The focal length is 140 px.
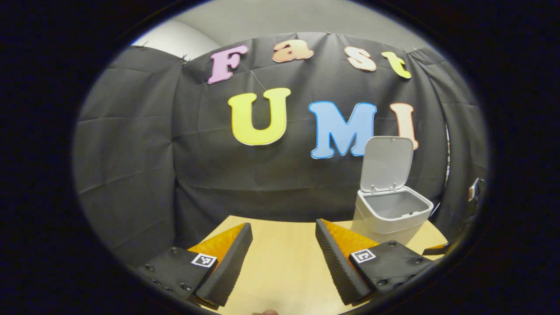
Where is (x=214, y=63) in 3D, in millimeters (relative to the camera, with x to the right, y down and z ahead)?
(-498, -855, 738)

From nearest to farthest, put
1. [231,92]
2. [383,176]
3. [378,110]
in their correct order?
[383,176]
[378,110]
[231,92]

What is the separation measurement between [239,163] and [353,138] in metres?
0.613

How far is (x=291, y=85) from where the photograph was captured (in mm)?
655

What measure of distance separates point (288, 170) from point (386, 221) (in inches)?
20.94

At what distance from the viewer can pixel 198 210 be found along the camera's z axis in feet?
2.657

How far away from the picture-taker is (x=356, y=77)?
563 millimetres

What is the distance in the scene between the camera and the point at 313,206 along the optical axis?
70.1 cm

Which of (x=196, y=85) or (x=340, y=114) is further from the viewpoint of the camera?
(x=196, y=85)

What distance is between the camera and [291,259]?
0.414 m

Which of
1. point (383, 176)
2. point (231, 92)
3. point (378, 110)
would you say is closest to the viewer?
point (383, 176)

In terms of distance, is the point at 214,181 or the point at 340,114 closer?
the point at 340,114

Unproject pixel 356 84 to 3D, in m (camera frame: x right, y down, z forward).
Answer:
(0.422, -0.477, 0.572)

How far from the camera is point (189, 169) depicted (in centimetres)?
79.8

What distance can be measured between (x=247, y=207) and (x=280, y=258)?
0.409 metres

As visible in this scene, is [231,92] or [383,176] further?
[231,92]

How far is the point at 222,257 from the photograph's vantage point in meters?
0.072

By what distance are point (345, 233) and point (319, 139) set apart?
60.2 cm

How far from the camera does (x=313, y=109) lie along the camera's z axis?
64.6cm

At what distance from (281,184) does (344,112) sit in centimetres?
53.5

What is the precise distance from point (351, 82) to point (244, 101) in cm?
61.6

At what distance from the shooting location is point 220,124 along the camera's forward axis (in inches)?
29.20

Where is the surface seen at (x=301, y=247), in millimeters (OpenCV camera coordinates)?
(95, 414, 481)
